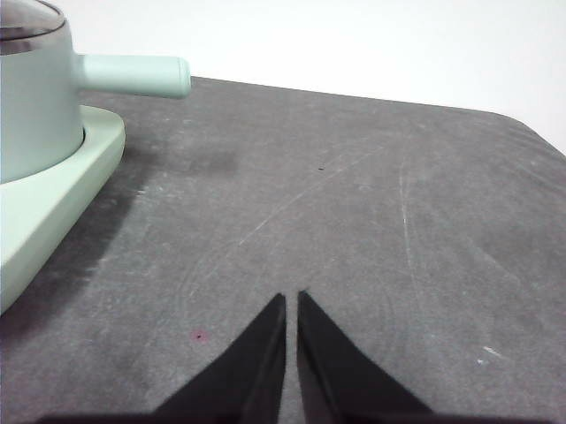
[request] How far back from the lens is the steamer at 35,98?
[reply] 25.6 cm.
[request] How far back from the lens is the spot at pixel 179,234?
[reply] 32.8 cm.
[request] How far back from the lens is the spot at pixel 457,213?
[reply] 41.2 cm.
[request] How far back from the lens is the spot at pixel 485,38?
[reply] 64.4 cm.
[request] How far back from the lens is the spot at pixel 78,62?
[reply] 28.8 cm.
[request] How far back from the lens is the spot at pixel 477,399?
[reply] 23.6 cm.
